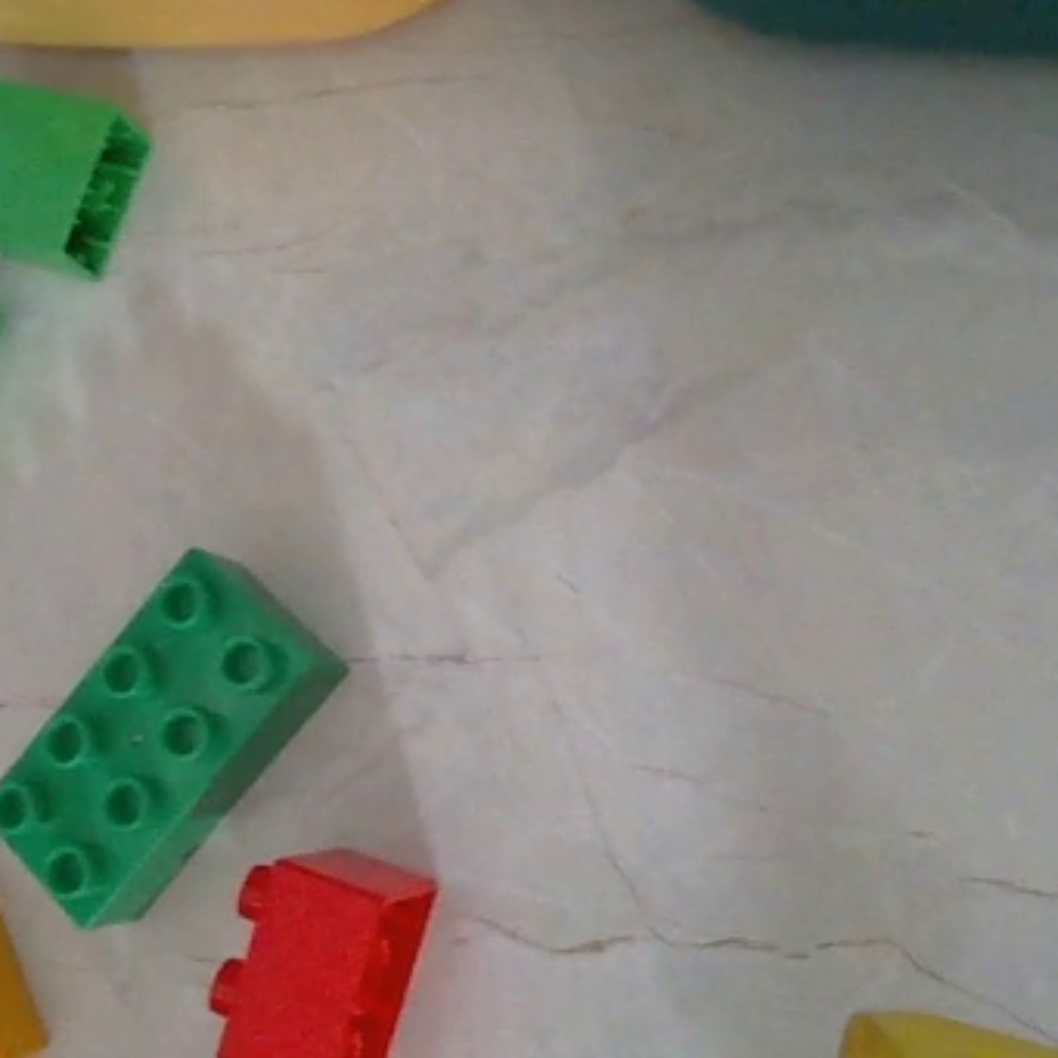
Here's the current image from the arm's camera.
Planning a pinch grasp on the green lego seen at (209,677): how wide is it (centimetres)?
3.5 centimetres.
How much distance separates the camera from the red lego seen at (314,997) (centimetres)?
18.5 centimetres.
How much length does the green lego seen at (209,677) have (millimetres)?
63 millimetres.
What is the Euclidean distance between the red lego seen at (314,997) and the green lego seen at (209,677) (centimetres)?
5.7 centimetres.
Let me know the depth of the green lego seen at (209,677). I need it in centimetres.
20.9 centimetres.
